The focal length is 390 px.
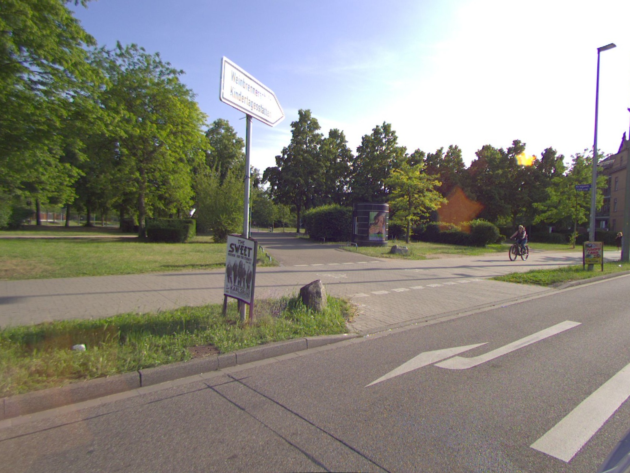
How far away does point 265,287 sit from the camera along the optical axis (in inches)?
335

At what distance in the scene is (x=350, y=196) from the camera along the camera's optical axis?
46.6m

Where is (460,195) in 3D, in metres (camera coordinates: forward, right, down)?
(48.22, 18.31, -4.96)

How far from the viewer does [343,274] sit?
1079 cm

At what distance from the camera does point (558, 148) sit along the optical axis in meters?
51.7

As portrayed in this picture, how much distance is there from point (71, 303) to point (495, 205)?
49.6m

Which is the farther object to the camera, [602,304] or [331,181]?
[331,181]

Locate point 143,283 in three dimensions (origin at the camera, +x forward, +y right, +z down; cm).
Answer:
(810, -347, 92)

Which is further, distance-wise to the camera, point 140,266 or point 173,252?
point 173,252

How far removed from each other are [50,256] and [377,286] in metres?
10.9

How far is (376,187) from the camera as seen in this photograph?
45234mm

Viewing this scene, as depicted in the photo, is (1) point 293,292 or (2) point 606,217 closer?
(1) point 293,292

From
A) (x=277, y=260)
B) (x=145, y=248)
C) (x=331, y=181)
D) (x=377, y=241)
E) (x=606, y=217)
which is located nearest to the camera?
(x=277, y=260)

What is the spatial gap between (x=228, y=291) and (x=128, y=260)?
787 cm

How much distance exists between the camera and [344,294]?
26.3 ft

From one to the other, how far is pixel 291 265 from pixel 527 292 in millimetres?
6571

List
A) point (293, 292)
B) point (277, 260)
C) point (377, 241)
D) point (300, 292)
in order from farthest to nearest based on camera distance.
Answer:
point (377, 241) > point (277, 260) > point (293, 292) > point (300, 292)

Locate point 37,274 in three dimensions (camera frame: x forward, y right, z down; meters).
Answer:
(8.75, -6.01, 0.79)

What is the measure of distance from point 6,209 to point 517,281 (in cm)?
3648

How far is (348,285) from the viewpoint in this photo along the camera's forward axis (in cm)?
924

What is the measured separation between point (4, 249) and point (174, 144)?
12.3 metres

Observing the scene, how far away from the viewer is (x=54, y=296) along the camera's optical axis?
673 centimetres

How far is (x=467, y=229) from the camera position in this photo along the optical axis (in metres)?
33.9
